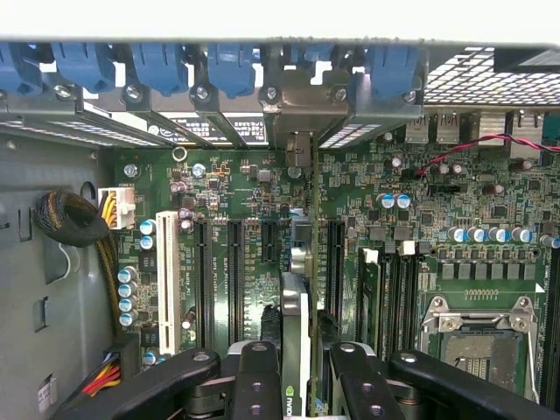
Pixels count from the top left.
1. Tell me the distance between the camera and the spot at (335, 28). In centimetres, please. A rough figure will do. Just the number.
6
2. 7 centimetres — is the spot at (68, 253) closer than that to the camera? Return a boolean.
false
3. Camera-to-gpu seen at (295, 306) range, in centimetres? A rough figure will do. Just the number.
14
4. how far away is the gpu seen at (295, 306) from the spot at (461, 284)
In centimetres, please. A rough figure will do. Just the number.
13
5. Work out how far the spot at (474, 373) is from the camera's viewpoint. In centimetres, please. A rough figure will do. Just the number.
22
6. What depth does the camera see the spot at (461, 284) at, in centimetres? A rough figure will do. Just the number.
22
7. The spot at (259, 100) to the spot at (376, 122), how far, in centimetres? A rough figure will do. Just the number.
4
